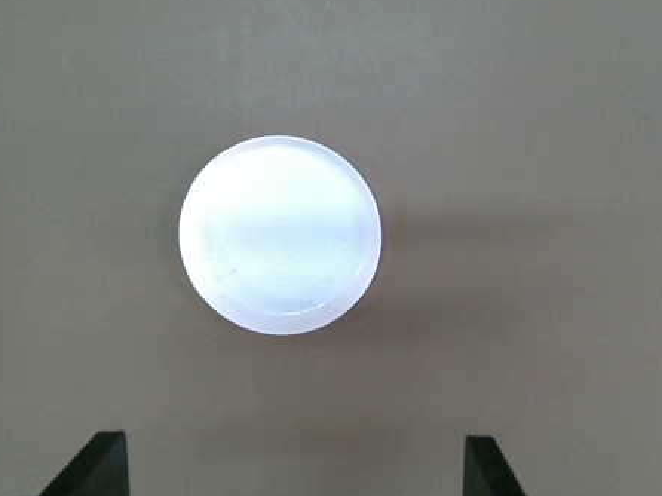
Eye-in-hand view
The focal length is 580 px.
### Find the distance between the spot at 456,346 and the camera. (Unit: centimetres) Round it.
56

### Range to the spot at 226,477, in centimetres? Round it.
60

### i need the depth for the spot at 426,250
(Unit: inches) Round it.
21

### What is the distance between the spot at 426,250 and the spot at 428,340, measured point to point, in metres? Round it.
0.09

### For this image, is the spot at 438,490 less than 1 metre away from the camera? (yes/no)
yes

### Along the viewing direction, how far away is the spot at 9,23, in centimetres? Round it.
51

